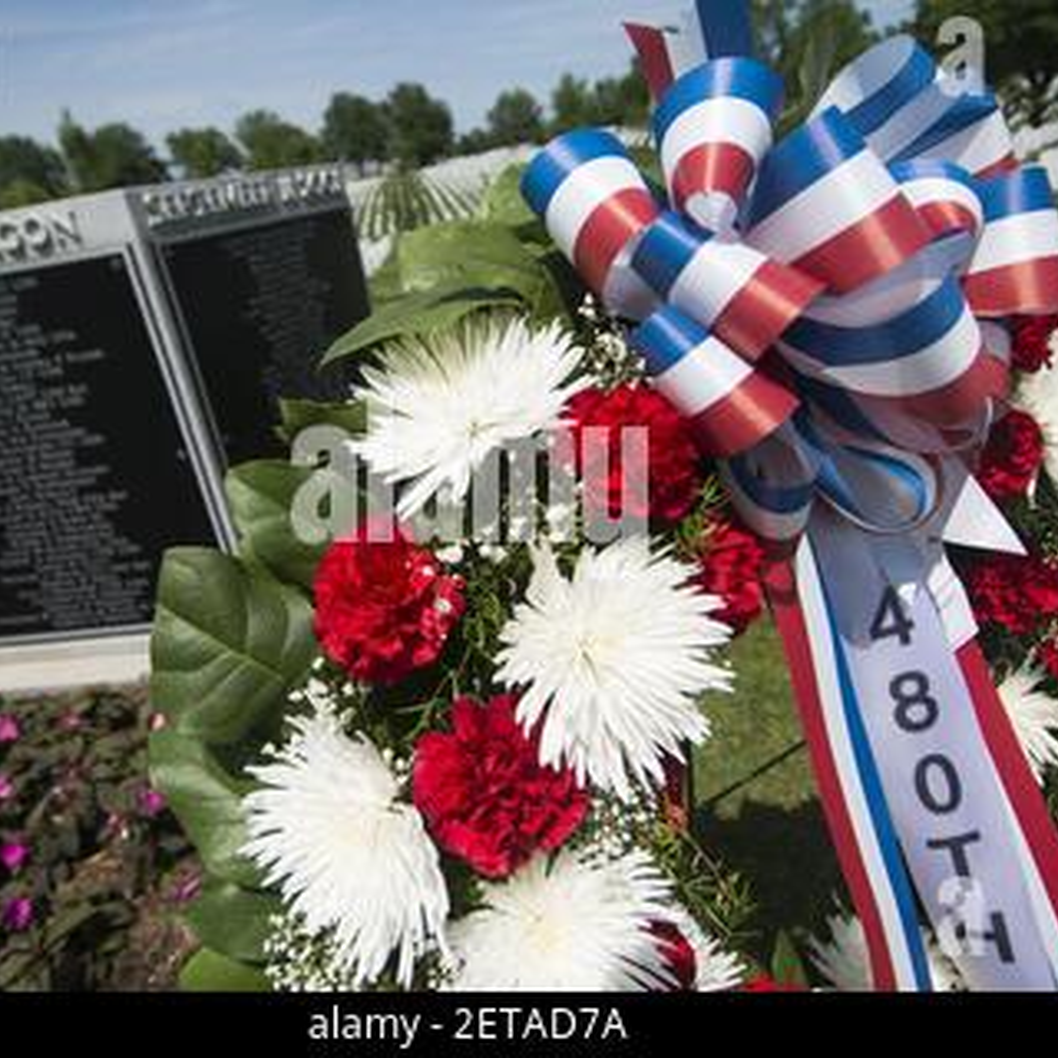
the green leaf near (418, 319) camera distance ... 48.9 cm.
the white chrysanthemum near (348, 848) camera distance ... 46.6 cm.
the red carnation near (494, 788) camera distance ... 45.7 cm.
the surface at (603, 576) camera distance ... 47.0 cm.
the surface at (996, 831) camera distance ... 52.2 cm.
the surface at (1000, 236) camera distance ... 49.3 cm.
